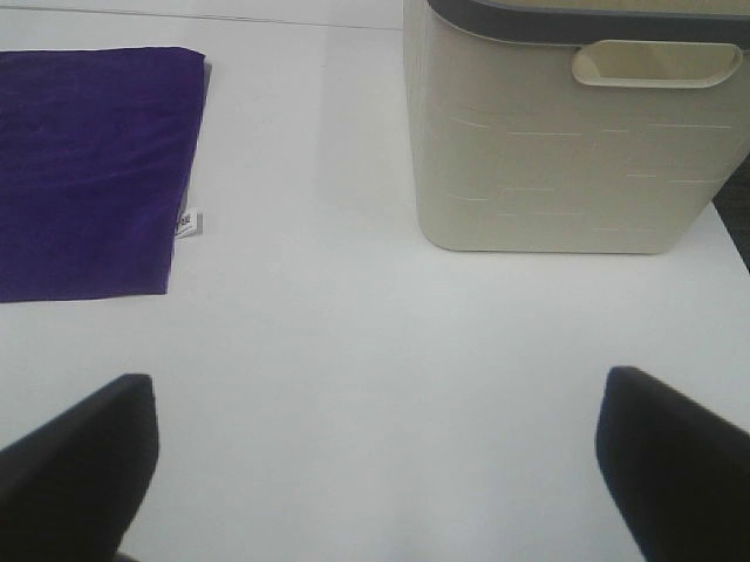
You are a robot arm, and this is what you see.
Q: how far is the basket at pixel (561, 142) in front of gripper along the direction its pointing
a: 44.2 centimetres b: 15.2 centimetres c: 25.9 centimetres
A: c: 25.9 centimetres
Q: Does the basket appear on the right-hand side relative to the gripper?
a: Yes b: No
A: a: Yes
